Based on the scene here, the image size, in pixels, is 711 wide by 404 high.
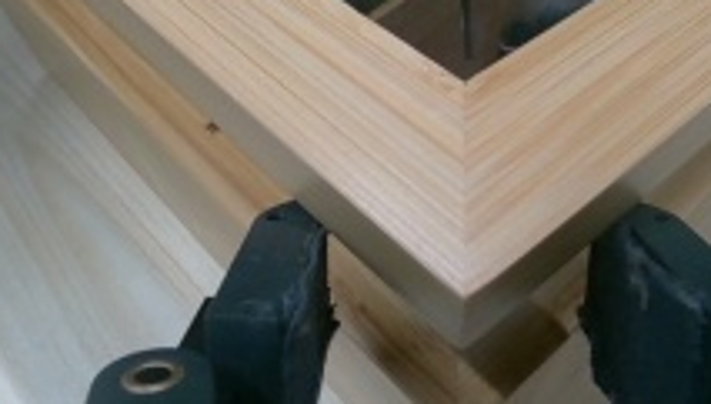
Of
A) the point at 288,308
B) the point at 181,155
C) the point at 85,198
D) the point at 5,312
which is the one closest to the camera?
the point at 288,308

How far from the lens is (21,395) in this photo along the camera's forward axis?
0.205 metres

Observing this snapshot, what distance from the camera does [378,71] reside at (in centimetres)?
9.2

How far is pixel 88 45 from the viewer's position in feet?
0.573

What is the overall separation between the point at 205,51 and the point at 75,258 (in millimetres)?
154

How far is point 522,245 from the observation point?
0.249 ft

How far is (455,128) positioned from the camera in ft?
0.282

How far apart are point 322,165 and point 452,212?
0.016m

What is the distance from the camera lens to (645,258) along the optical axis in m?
0.080

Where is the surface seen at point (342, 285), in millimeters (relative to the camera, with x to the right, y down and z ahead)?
(-2, 12, 105)

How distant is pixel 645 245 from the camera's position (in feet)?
0.266

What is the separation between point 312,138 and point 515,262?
0.093 feet

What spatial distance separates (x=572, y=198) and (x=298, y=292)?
32mm

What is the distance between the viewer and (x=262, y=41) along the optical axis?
97 mm

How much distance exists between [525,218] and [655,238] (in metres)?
0.017

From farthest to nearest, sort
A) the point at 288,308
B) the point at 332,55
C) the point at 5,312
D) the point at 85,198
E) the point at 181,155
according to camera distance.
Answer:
the point at 85,198 > the point at 5,312 > the point at 181,155 > the point at 332,55 > the point at 288,308

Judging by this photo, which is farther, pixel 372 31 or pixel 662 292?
pixel 372 31

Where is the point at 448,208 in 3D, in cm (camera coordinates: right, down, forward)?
(1.0, 0.1, 7.9)

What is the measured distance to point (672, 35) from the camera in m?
0.093

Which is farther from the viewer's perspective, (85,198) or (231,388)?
(85,198)

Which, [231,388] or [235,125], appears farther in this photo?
[235,125]

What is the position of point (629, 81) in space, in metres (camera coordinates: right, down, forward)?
(0.034, -0.015, 0.088)
